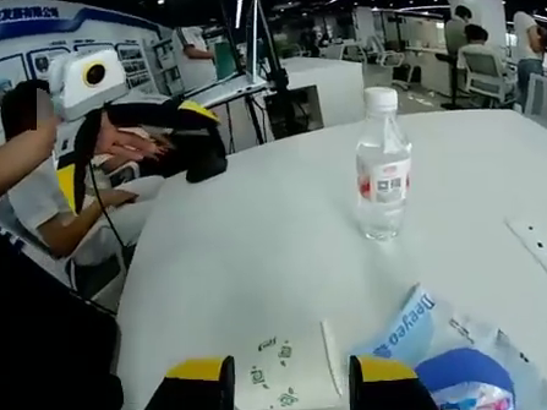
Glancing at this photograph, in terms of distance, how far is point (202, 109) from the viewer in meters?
0.261

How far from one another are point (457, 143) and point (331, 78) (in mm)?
1712

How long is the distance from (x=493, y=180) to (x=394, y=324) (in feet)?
1.200

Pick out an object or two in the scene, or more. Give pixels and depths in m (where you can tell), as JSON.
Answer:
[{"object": "clear water bottle", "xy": [382, 175]}, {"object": "blue plastic bag", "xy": [485, 372], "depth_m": 0.127}, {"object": "paper cup", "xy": [286, 369], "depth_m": 0.150}]

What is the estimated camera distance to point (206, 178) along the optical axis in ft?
1.868

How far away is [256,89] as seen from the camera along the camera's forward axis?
65.4 cm

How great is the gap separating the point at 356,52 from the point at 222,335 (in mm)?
5382

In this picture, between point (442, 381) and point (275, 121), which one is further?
point (275, 121)

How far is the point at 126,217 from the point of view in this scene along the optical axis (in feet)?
2.960

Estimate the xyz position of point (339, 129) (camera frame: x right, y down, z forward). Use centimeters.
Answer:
(16.6, -19.9, 63.4)

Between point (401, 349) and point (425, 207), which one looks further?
point (425, 207)

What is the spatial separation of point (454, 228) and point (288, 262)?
0.760 ft

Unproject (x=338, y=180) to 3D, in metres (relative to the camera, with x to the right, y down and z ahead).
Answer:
(0.111, -0.044, 0.436)

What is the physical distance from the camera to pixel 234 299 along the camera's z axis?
0.941 feet

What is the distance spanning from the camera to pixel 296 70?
1996 millimetres

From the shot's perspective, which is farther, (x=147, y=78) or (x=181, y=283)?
(x=147, y=78)

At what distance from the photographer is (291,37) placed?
4400 millimetres

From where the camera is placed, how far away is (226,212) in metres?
0.439
